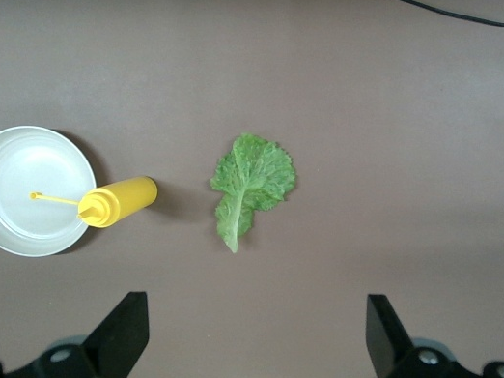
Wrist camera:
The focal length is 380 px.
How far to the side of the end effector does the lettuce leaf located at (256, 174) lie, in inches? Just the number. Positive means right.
-1

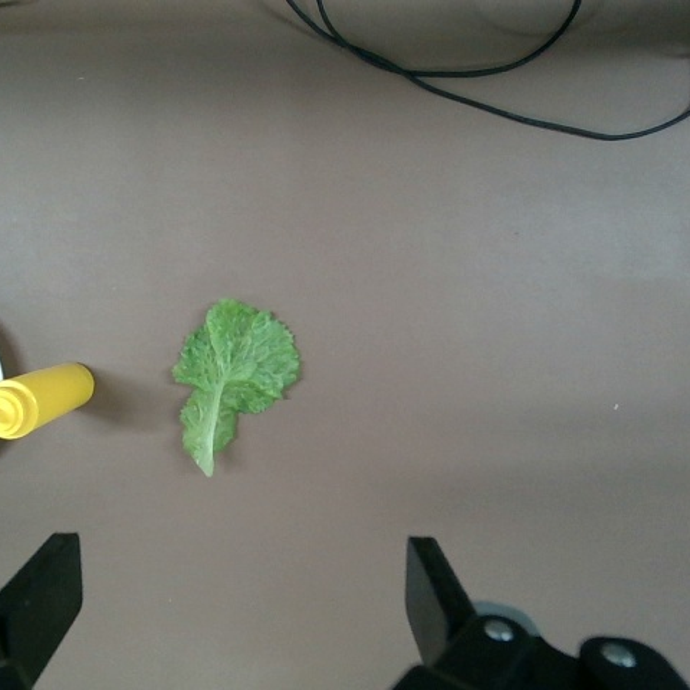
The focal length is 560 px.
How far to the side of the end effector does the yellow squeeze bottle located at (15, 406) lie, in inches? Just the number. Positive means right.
-8

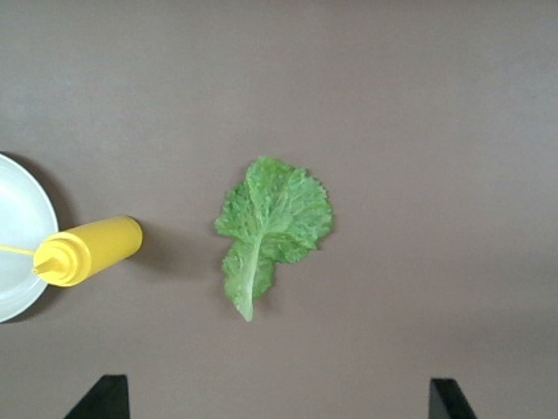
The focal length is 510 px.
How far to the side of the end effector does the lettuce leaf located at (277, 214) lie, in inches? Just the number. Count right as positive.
-1

